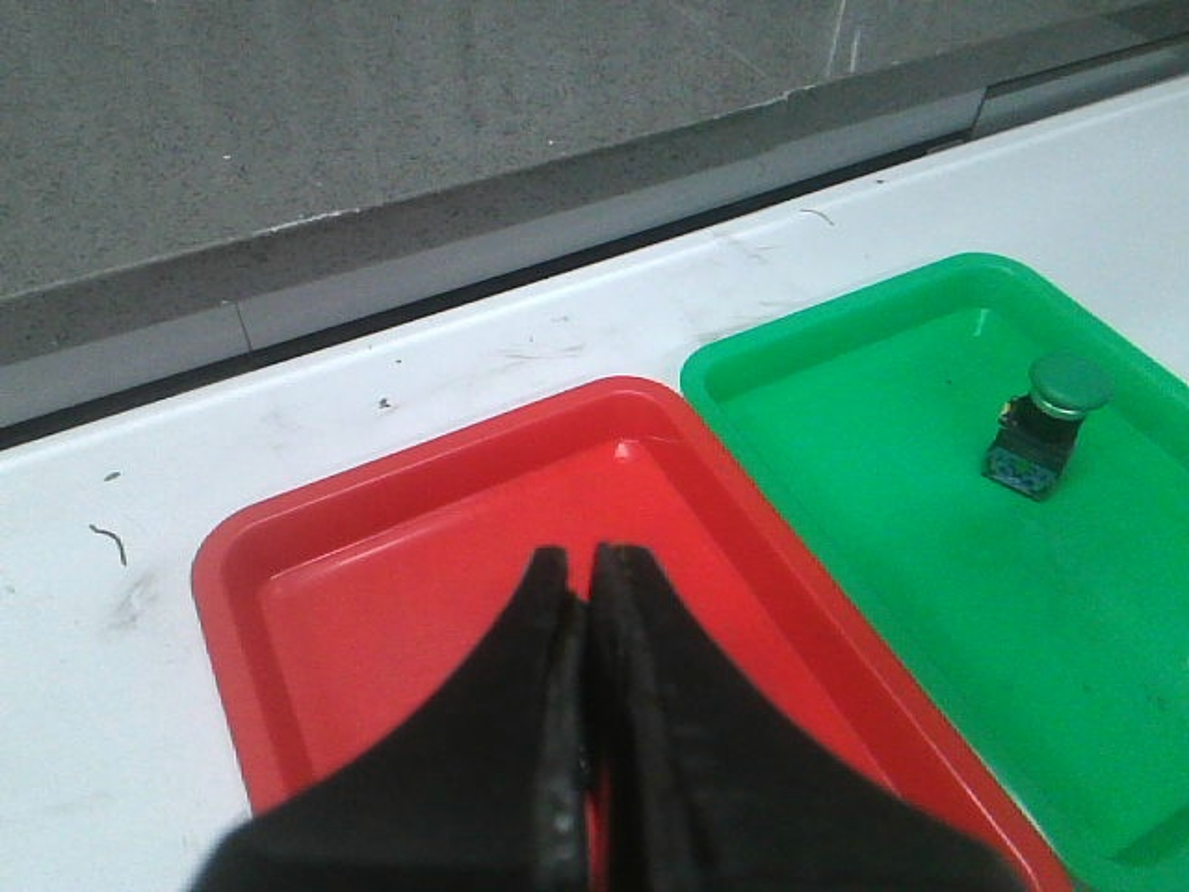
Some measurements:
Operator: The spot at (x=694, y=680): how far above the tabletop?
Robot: 313 mm
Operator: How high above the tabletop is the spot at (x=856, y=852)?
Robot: 330 mm
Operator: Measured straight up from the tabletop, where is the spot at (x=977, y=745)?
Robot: 27 mm
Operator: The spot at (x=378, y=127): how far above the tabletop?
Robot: 96 mm
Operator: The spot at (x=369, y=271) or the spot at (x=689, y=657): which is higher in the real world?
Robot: the spot at (x=689, y=657)
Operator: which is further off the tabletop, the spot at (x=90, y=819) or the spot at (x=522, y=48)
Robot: the spot at (x=522, y=48)
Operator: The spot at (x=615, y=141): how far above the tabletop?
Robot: 94 mm
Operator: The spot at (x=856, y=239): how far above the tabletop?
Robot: 0 mm
